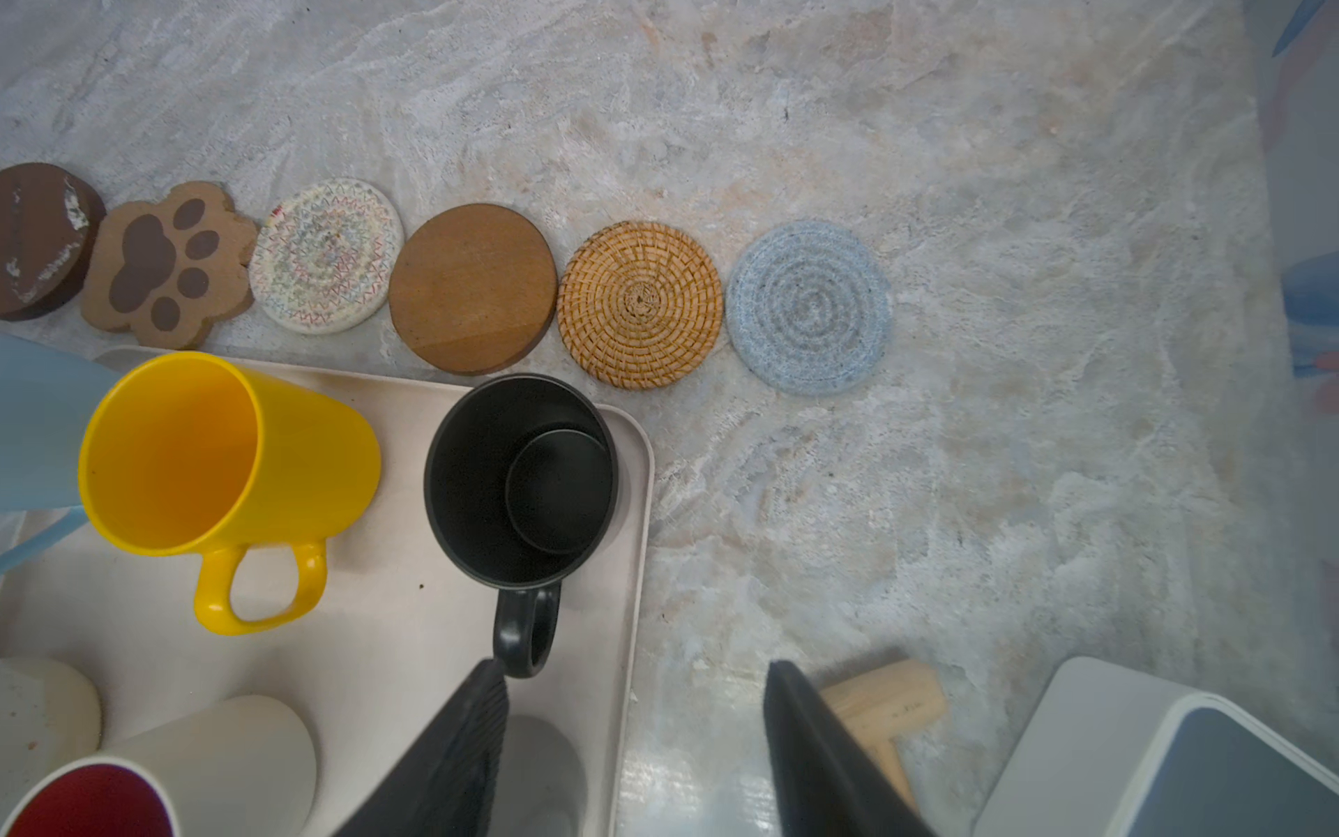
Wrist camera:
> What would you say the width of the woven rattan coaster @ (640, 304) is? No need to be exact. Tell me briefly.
roughly 105 millimetres
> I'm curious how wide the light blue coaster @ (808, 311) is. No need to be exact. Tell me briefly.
The light blue coaster @ (808, 311): about 101 millimetres.
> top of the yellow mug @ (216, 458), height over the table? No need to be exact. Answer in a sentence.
Its top is 103 millimetres up.
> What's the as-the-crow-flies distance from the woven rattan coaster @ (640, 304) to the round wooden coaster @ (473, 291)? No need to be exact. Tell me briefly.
Around 107 millimetres.
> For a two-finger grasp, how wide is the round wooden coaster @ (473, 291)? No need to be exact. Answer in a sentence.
I'd say 108 millimetres.
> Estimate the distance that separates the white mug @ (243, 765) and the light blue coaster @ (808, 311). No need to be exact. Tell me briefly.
Somewhere around 372 millimetres.
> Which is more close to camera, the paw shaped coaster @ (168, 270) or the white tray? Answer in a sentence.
The nearer one is the white tray.
